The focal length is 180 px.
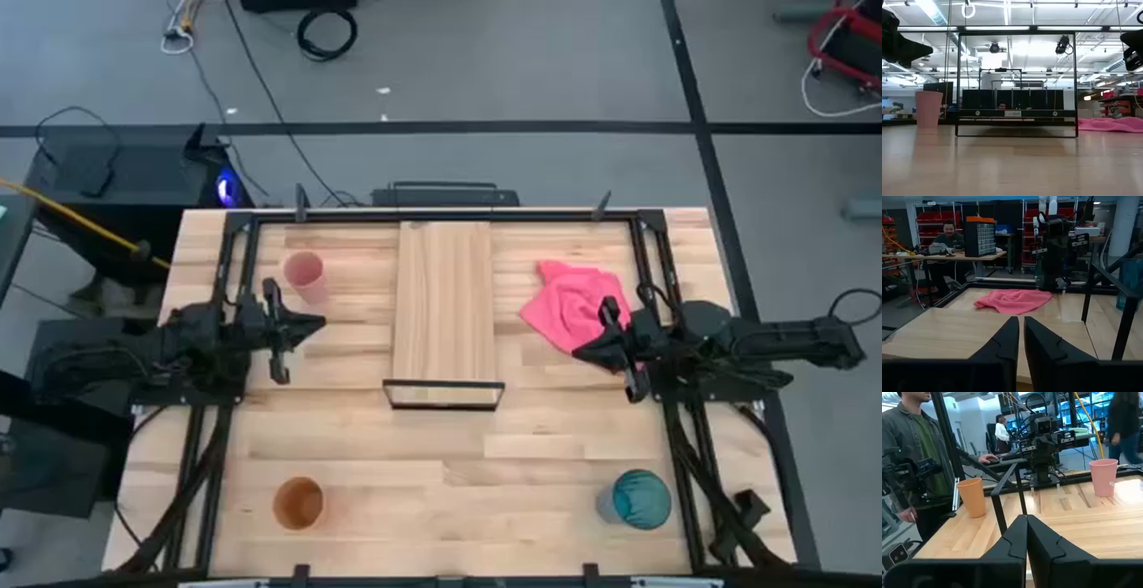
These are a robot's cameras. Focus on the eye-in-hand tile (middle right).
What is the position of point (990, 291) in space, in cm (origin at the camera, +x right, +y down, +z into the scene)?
(-9.8, -1.1, 77.1)

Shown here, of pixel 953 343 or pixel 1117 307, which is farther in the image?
pixel 1117 307

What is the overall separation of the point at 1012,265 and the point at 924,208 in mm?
2885

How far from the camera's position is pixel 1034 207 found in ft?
15.060

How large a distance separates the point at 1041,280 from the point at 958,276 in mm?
2502

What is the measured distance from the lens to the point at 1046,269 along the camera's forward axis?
729 millimetres

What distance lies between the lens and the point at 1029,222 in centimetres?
455.8

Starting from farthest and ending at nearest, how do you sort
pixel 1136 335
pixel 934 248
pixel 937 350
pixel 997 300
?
pixel 934 248, pixel 997 300, pixel 1136 335, pixel 937 350

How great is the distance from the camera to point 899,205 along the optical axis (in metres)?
4.604

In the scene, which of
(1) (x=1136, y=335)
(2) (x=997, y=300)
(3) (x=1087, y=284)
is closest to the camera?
(3) (x=1087, y=284)

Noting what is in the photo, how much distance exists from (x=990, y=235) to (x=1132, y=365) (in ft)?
8.343

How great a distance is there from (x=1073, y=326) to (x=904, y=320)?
2623mm

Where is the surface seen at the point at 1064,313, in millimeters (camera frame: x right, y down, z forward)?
(166, 64, 567)

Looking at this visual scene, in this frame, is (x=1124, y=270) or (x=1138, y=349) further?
(x=1124, y=270)

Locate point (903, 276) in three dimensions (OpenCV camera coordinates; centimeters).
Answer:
(-232.6, -36.6, 368.3)

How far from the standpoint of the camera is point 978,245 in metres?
2.177

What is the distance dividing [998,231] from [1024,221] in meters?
0.723

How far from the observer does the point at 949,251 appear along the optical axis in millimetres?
2552

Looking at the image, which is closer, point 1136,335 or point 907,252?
point 1136,335

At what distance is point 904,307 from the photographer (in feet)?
9.278

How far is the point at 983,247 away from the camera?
7.478ft

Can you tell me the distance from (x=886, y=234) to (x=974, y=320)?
3423 millimetres

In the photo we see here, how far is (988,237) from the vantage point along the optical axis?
238.2 cm
